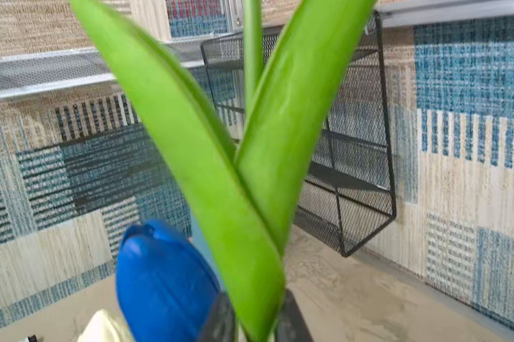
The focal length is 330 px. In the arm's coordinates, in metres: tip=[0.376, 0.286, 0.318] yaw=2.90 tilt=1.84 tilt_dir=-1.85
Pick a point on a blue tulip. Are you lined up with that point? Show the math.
Blue tulip: at (166, 283)
Where the gripper would land, going straight down: below the image
Error right in the image ~ -0.026 m
Error up in the image ~ 0.011 m
Image right, in the arm's axes = (cos(yaw), sin(yaw)) = (cos(2.90), sin(2.90)) = (-0.971, 0.239)
Image up, in the arm's axes = (-sin(yaw), cos(yaw)) = (-0.239, -0.971)
Move = error right * image right + error up * image up = -0.026 * (-0.971, 0.239) + 0.011 * (-0.239, -0.971) = (0.023, -0.017) m
New position = tip + move = (0.376, 0.286) + (0.023, -0.017) = (0.399, 0.269) m
Distance to move = sqrt(0.023**2 + (-0.017)**2) = 0.029 m
Lined up (within 0.02 m)? 0.029 >= 0.02, so no
